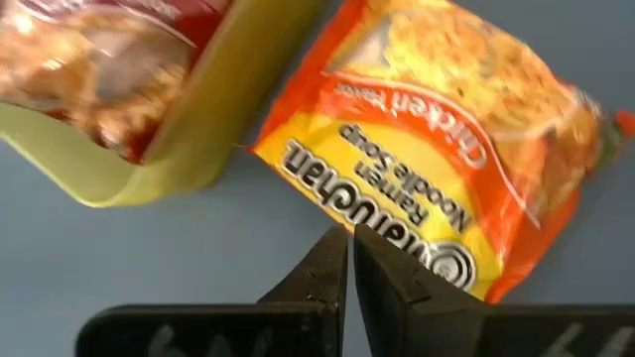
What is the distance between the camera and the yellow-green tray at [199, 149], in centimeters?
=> 15.5 centimetres
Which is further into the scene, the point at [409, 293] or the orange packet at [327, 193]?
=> the orange packet at [327, 193]
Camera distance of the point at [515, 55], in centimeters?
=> 13.0 centimetres
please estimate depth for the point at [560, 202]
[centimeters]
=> 13.8 centimetres
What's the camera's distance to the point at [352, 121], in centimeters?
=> 14.8 centimetres
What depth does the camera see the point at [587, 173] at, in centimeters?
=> 13.8 centimetres
